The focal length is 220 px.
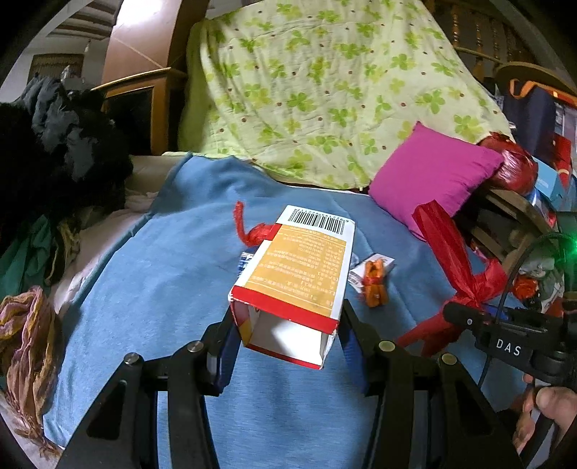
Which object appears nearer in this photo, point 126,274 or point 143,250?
point 126,274

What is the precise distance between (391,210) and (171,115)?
976 mm

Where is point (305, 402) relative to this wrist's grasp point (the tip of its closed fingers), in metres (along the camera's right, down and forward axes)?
(0.019, 0.125, 0.058)

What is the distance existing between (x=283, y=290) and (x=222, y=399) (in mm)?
174

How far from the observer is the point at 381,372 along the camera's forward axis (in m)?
0.06

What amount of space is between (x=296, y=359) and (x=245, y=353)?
14.5 cm

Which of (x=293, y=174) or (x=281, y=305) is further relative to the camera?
(x=293, y=174)

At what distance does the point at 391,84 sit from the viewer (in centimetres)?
66.3

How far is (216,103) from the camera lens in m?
0.75

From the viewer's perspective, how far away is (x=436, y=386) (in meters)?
0.05

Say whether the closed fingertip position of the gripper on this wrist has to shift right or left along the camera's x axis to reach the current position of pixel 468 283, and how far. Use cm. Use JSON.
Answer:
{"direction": "right", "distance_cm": 16.1}

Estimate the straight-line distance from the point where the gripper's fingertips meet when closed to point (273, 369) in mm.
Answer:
132

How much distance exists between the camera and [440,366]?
0.187ft

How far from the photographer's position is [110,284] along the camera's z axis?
26.4 centimetres

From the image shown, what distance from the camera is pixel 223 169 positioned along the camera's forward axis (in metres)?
0.60

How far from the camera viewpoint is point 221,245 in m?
0.40

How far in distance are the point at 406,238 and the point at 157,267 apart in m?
0.57

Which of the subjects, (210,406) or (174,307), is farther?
(174,307)

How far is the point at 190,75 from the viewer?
2.344 ft

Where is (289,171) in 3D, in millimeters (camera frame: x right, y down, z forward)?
(6, -300, 841)

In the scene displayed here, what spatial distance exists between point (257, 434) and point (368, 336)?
17.1 cm

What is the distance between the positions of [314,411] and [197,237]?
357 mm

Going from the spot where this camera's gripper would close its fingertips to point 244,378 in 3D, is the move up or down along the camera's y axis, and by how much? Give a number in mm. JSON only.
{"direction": "down", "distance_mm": 104}

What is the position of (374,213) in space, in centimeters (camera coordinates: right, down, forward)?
(26.5, -10.5, 64.1)

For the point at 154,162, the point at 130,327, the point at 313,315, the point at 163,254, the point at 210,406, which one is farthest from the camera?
the point at 154,162

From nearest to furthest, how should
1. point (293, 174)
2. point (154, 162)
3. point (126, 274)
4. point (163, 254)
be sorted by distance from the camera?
point (126, 274) → point (163, 254) → point (154, 162) → point (293, 174)

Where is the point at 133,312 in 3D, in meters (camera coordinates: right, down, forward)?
(-0.209, 0.088, 0.238)
